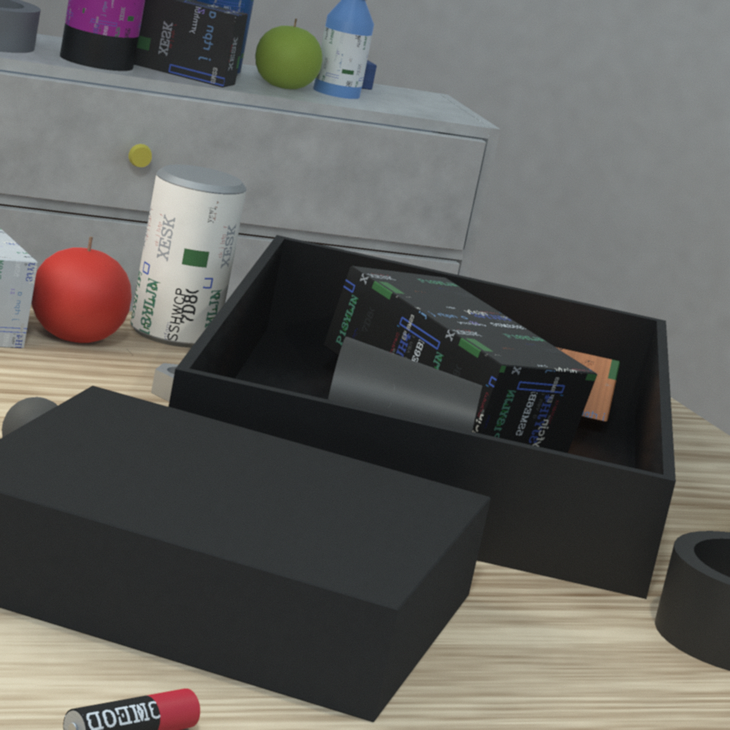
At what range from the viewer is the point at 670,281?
155.06 inches

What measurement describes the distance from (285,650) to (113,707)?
114 millimetres

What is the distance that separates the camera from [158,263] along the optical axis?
64.79 inches

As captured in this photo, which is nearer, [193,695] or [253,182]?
[193,695]

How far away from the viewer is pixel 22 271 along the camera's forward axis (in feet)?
5.122

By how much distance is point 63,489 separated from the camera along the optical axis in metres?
1.158

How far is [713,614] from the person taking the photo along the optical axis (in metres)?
1.264

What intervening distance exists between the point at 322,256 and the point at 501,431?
0.260m

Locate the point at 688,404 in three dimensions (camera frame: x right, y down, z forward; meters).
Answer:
(0.559, 0.068, 3.959)

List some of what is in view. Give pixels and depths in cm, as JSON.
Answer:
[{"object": "box", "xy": [231, 548], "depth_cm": 112.5}]

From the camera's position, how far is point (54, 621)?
114.5 cm

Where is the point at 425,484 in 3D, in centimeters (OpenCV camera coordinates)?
(3.4, 6.7, 127.9)

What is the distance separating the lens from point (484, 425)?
4.988ft

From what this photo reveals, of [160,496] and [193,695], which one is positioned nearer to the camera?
[193,695]

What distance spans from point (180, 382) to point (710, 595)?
0.332 m

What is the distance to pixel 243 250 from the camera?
108.73 inches

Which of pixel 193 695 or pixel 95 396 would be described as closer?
pixel 193 695

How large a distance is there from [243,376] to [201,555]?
1.655 ft
